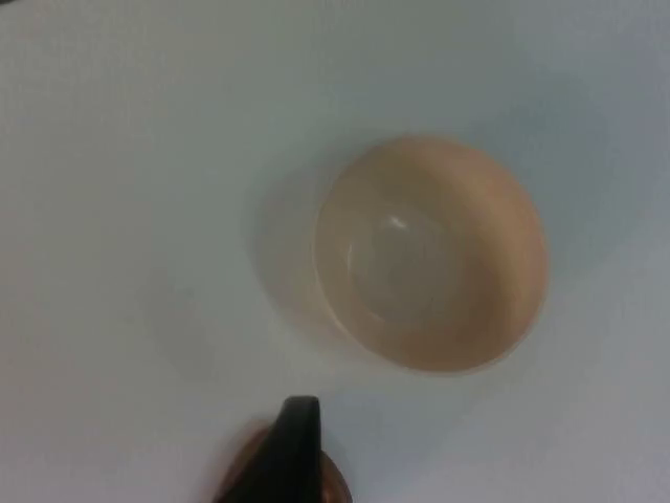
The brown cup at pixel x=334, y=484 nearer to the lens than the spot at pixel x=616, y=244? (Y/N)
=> Y
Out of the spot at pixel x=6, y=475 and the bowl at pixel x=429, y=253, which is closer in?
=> the spot at pixel x=6, y=475
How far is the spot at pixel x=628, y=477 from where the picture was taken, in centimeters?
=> 43.3 cm
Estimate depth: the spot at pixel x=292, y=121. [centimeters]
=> 43.9 cm
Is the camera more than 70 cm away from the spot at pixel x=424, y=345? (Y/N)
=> N
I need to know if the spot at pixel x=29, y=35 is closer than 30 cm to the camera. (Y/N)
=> N
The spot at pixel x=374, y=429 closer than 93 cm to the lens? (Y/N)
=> Y
